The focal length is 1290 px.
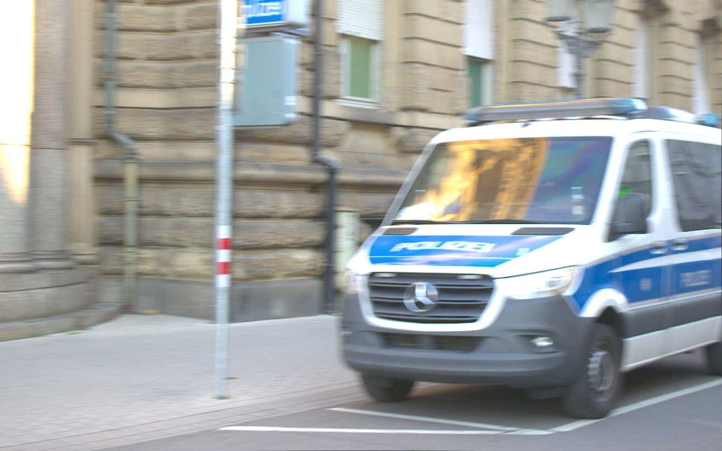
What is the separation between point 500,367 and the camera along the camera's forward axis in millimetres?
8797

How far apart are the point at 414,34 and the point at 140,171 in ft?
17.5

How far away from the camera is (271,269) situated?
53.1 feet

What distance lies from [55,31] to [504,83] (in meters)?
9.93

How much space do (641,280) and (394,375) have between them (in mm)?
2119

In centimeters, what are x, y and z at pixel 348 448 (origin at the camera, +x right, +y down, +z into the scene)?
(-7, 147, 837)

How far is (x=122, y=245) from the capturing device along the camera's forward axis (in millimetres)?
16648

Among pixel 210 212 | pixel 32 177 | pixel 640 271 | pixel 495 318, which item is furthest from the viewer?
pixel 210 212

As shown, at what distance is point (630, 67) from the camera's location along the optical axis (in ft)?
84.9

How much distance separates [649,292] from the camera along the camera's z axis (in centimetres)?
989

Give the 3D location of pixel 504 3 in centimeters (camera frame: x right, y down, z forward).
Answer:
(257, -379, 2264)

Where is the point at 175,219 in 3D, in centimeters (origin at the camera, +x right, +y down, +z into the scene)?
(-238, -2, 1672)

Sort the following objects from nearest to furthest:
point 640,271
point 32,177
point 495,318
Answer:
point 495,318 → point 640,271 → point 32,177

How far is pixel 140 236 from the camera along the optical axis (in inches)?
648

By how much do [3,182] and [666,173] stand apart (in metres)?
7.22

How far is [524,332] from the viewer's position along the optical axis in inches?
344

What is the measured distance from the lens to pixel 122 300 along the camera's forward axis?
16610 millimetres

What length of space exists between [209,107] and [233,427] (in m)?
7.74

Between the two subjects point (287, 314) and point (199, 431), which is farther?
point (287, 314)

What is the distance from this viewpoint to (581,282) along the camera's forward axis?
9.03 m

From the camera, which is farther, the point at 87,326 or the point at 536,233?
the point at 87,326

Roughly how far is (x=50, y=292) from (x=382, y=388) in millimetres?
5550

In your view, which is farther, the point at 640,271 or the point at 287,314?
the point at 287,314
